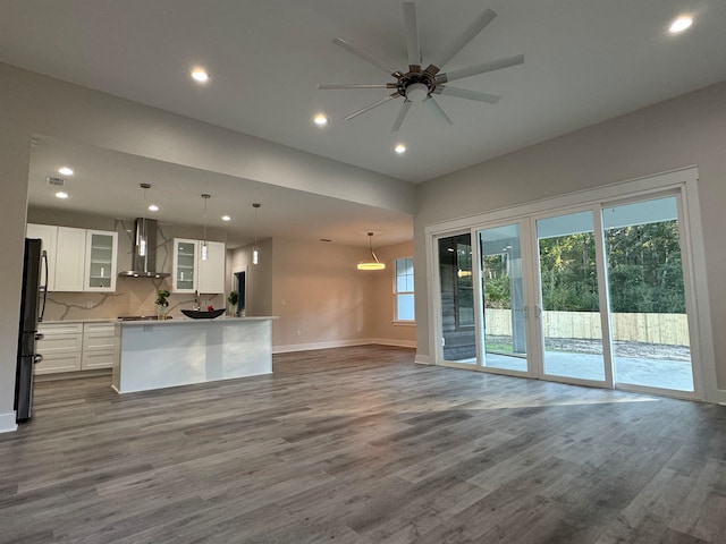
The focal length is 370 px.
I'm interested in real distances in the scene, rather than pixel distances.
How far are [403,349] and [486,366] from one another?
3319 millimetres

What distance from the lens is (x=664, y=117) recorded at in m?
4.17

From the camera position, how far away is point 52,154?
4.01 meters

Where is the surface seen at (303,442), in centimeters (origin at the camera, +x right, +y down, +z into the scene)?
(-46, 132, 289)

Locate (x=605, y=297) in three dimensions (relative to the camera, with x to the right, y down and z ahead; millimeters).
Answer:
(2966, 313, 4574)

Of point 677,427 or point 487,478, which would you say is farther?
point 677,427

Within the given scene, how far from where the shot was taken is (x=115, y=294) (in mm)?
6758

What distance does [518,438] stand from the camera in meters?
2.91

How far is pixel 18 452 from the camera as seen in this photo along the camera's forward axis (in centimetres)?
275

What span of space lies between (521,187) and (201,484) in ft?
17.1

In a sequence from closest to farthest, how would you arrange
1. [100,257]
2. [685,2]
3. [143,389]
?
[685,2]
[143,389]
[100,257]

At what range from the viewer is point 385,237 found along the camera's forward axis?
364 inches

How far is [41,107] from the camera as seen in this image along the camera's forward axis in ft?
11.5

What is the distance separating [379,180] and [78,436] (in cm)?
510

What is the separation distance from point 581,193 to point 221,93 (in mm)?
4445

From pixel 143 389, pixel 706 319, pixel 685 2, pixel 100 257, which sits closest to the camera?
pixel 685 2

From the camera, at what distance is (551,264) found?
5.14m

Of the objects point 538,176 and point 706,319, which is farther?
point 538,176

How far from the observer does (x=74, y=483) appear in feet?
7.41

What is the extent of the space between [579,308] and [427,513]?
391 cm

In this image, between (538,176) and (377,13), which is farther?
(538,176)

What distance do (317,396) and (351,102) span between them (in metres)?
3.33

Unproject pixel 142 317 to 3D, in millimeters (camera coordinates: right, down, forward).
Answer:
(-4008, 835, 6785)
